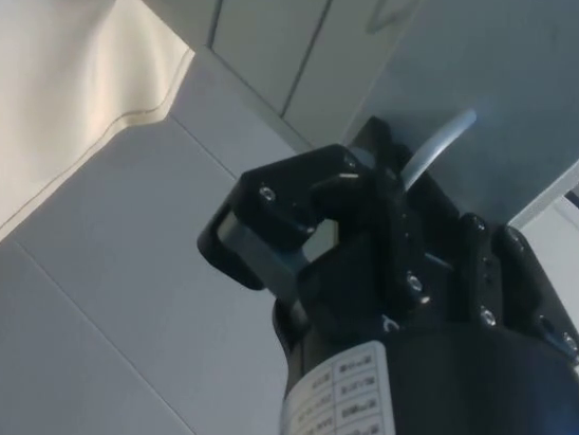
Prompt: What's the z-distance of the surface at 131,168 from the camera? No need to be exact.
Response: approx. 133 cm

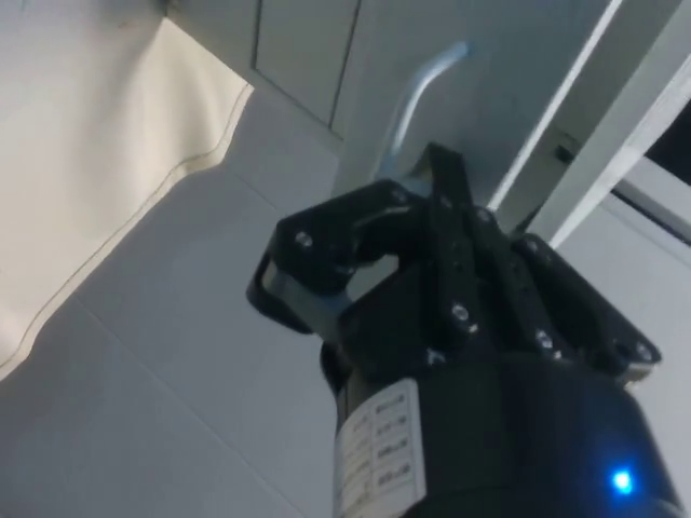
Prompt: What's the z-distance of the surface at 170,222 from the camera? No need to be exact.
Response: approx. 136 cm

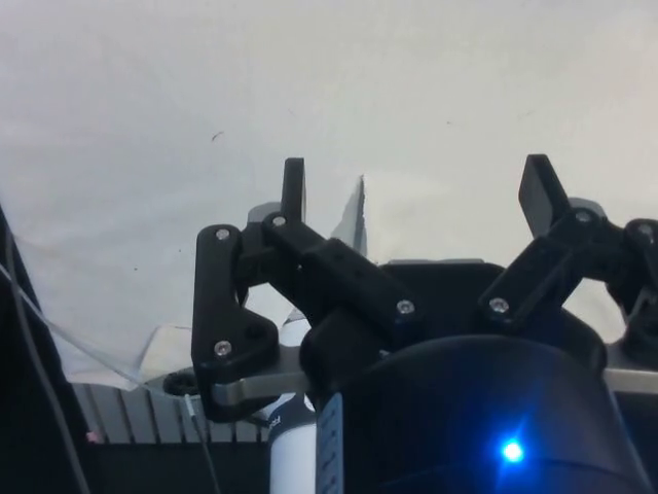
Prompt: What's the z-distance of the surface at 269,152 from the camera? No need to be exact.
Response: approx. 63 cm

